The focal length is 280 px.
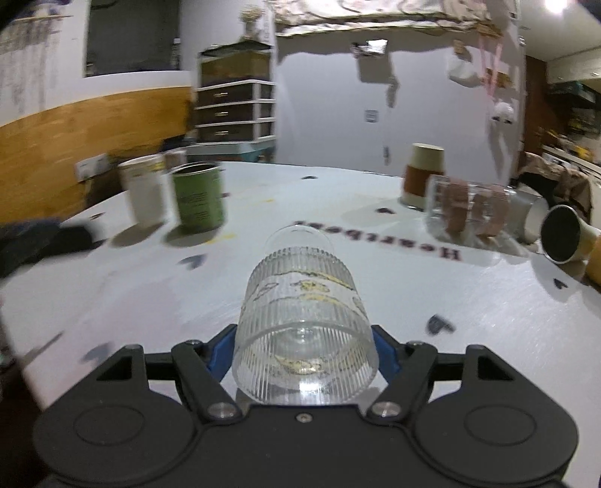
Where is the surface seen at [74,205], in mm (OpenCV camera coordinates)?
(-964, -232, 848)

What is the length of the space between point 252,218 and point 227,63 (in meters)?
1.055

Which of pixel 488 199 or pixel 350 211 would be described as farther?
pixel 350 211

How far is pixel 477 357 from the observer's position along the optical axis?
0.245ft

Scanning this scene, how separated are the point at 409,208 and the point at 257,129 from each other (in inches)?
36.27

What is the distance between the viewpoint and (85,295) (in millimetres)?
228

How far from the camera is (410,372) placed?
0.073m

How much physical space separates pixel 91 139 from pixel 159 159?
95.0 centimetres

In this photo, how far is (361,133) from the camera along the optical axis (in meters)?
1.136

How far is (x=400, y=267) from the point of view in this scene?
0.917 feet

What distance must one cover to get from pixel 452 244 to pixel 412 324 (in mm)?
171

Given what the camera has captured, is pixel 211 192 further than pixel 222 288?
Yes

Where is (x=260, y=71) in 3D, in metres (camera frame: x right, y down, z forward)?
(-0.206, -0.848, 1.030)

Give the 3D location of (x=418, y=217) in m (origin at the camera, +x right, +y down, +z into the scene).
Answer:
(0.168, -0.066, 0.397)

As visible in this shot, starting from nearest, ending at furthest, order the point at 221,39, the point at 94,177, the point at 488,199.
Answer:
the point at 488,199, the point at 94,177, the point at 221,39

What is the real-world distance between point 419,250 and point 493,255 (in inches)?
4.19

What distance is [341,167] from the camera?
1251mm

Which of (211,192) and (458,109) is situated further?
(458,109)

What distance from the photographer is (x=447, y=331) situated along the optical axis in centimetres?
19.7

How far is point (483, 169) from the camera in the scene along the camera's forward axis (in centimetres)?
98.4

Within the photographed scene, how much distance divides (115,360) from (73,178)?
122.2 cm

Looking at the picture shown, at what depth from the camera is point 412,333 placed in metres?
0.199

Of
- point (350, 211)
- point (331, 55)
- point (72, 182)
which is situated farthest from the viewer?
point (331, 55)
